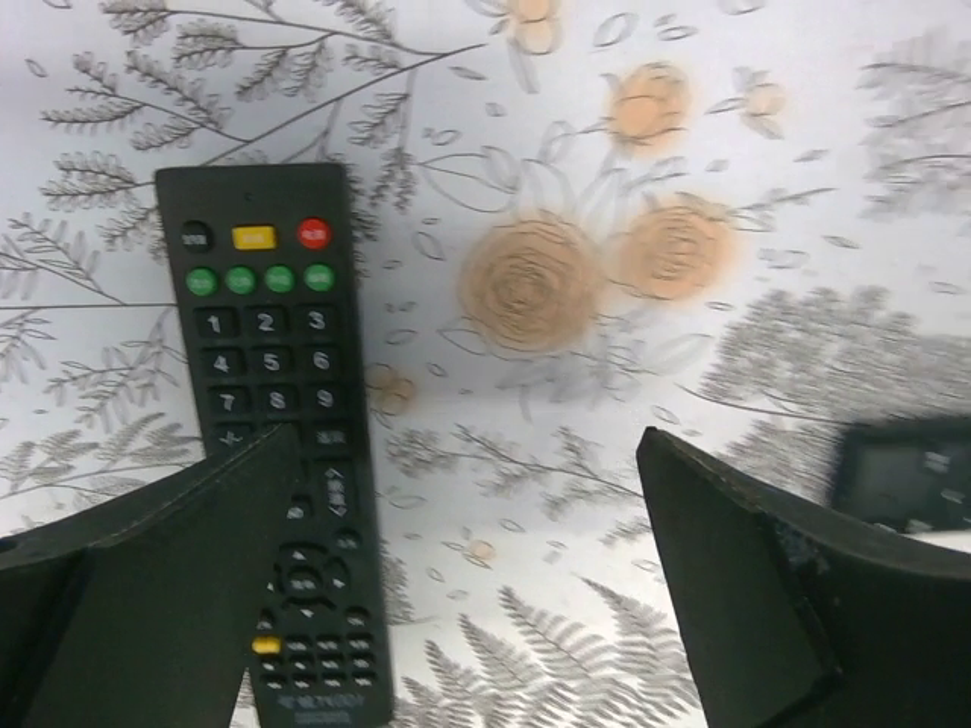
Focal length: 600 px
### In which direction and by how much should the end effector translate sideways to align with the remote control near 264,348 in mm? Digits only. Count right as positive.
-53

### Looking down the gripper's axis, how far ahead of the tips is the remote control near 264,348 in mm? Digits only.
21

